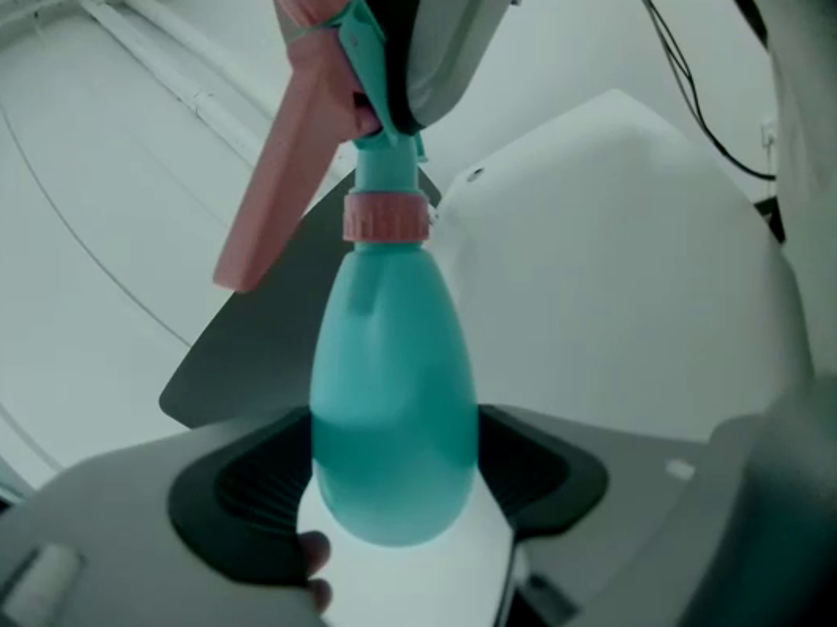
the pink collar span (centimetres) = 3
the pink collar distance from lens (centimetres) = 7
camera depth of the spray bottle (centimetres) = 6
